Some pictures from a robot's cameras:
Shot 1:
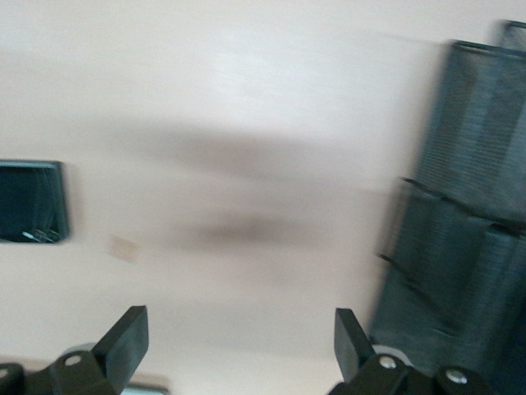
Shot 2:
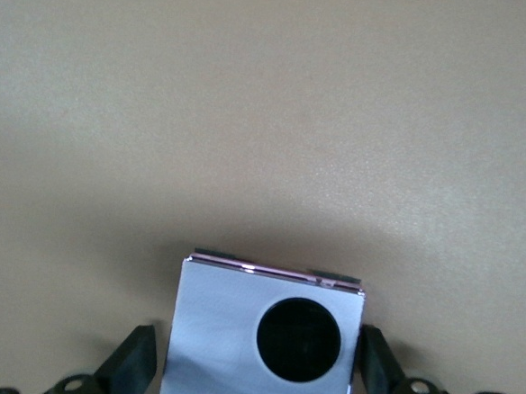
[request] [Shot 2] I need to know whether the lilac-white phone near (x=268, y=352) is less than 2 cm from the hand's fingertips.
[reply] No.
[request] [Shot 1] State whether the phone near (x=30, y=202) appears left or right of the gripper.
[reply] Left.
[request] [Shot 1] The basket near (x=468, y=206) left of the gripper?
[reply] No.
